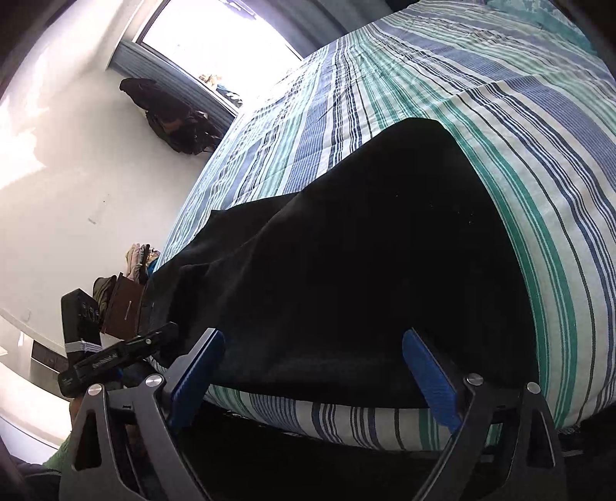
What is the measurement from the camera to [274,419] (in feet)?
0.489

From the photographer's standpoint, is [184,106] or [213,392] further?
[184,106]

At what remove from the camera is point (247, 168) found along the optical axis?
46.8 cm

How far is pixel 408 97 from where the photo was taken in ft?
0.785

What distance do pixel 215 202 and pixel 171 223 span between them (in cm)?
190.7

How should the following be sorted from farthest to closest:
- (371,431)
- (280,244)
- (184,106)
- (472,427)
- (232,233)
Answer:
(184,106) > (232,233) > (280,244) > (371,431) > (472,427)

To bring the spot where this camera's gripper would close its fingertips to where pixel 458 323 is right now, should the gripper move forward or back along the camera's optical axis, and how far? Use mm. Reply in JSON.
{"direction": "back", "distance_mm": 31}

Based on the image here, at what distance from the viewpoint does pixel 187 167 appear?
2.230m

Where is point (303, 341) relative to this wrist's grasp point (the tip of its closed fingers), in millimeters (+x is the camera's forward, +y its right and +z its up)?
(15, -6, -12)

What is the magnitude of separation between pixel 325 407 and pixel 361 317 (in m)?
0.061

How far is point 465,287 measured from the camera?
0.102 meters

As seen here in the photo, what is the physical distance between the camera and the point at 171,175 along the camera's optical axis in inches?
81.38

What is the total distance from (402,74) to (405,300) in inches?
15.75

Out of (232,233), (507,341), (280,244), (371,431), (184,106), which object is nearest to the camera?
(507,341)

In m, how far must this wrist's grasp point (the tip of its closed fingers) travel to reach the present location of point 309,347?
0.018

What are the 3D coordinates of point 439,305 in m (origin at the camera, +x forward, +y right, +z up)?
(0.108, 0.067, -0.021)

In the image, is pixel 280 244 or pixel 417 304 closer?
pixel 417 304

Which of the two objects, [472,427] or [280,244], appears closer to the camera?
[472,427]

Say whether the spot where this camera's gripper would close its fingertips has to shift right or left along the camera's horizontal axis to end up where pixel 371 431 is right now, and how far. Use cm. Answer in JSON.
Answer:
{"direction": "right", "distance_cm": 3.3}

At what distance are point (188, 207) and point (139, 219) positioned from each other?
154.4 centimetres

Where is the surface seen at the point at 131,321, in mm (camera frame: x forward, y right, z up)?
(1211, -1200, -379)

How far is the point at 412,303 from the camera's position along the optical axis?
0.384 feet

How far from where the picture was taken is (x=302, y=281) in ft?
0.515

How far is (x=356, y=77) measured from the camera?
0.407m

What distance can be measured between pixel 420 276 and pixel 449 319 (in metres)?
0.029

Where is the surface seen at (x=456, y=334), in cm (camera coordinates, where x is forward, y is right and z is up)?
(9.7, 7.2, -3.4)

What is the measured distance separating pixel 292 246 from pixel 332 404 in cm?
10.8
